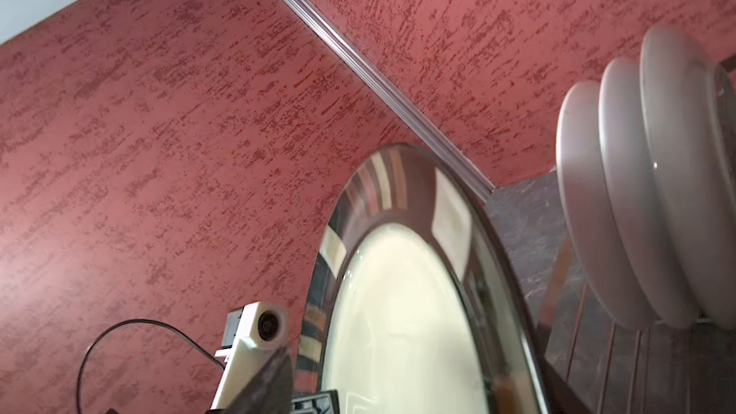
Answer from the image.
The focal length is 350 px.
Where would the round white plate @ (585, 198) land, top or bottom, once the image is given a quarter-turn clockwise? bottom
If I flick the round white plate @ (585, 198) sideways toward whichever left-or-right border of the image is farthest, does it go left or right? left
